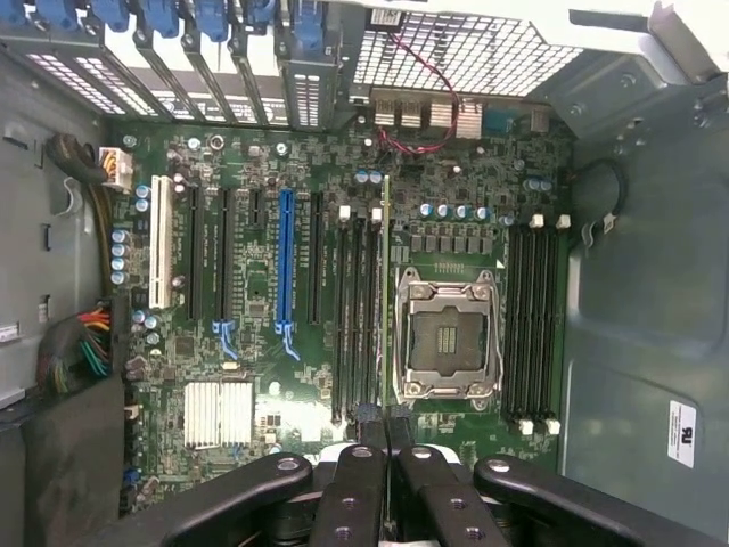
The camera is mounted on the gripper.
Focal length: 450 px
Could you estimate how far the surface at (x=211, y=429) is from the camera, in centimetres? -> 30.4 centimetres.
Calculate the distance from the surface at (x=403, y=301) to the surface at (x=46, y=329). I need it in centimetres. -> 21.7 centimetres.
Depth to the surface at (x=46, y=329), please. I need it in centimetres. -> 24.2 centimetres.
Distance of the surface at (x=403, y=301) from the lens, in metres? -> 0.321 metres.
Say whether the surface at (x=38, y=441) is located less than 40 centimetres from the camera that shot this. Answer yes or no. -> Yes.
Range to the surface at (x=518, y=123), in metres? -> 0.322 metres.
